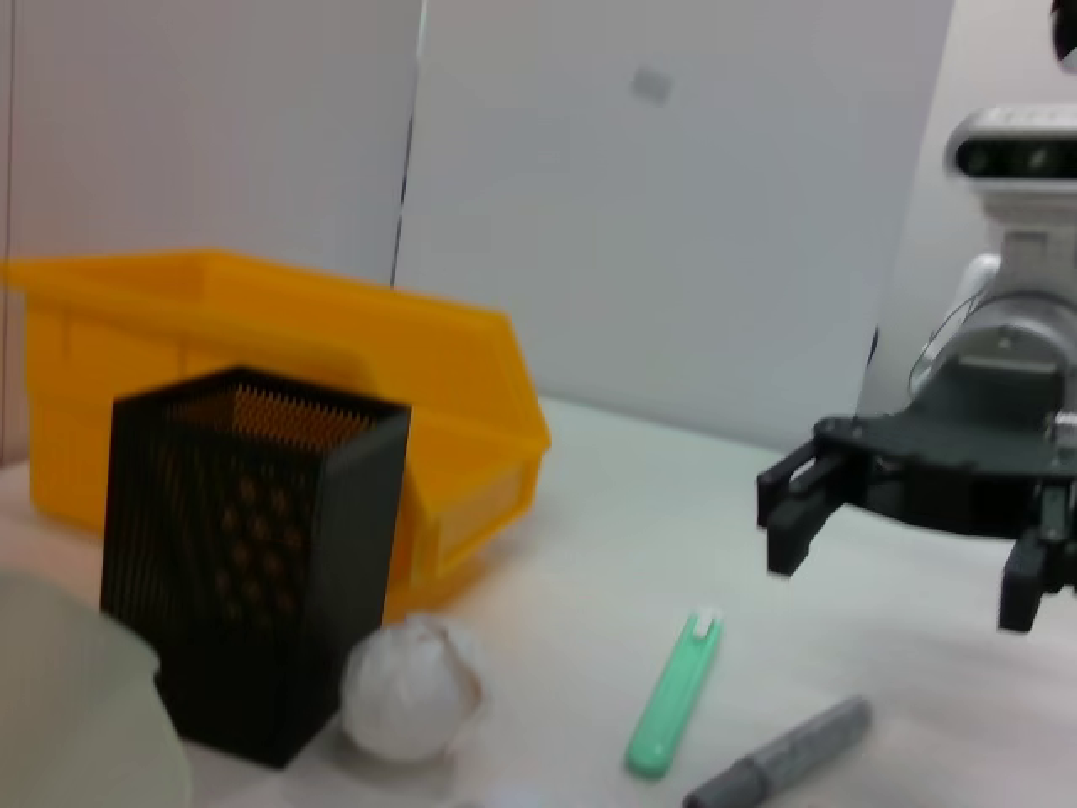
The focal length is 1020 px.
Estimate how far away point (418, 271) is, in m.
0.871
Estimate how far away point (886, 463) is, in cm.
33.4
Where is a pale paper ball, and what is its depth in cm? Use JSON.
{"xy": [416, 685], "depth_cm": 31.8}
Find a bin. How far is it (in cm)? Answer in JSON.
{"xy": [122, 324], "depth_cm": 42.8}
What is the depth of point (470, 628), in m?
0.437
